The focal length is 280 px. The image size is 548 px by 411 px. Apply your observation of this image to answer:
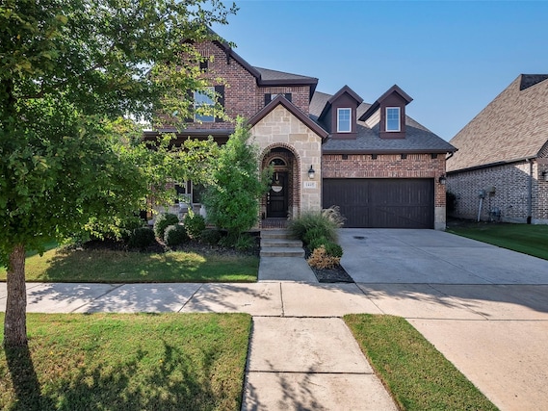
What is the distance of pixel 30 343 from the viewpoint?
306 centimetres

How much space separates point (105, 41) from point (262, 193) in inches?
238

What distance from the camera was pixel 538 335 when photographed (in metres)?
3.67

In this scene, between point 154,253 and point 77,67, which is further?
point 154,253

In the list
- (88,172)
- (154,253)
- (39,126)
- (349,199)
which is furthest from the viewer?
(349,199)

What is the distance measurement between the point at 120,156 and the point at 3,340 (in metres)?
2.62

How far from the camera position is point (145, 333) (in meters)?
3.40

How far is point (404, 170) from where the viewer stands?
13209 mm

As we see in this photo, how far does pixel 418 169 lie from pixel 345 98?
4.96 m

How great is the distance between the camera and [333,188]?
44.3ft

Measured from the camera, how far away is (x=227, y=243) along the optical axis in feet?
27.6

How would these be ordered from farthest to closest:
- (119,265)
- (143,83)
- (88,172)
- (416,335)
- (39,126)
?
(119,265), (416,335), (143,83), (39,126), (88,172)

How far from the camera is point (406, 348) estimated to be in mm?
3207

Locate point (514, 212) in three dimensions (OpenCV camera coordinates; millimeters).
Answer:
(11923, 337, 14195)

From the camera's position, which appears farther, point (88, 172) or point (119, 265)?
point (119, 265)

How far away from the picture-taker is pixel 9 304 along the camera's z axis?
293 centimetres

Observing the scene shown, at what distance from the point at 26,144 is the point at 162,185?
1.21m

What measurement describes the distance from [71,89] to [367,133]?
13.9 metres

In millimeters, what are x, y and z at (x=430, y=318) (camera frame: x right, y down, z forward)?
(2278, 1640, 4116)

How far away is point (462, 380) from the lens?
2.70 metres

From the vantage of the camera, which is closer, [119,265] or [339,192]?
[119,265]

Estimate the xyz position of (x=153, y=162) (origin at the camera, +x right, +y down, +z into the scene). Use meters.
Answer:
(-1.25, -0.45, 2.82)

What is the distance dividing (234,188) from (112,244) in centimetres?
413
